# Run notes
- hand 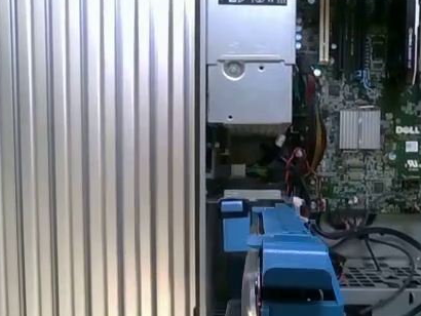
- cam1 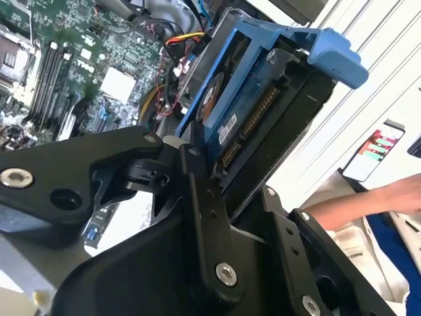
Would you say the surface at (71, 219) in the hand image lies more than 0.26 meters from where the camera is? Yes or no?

yes

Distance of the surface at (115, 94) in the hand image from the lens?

0.485 meters

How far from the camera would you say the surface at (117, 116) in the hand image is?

0.485 meters

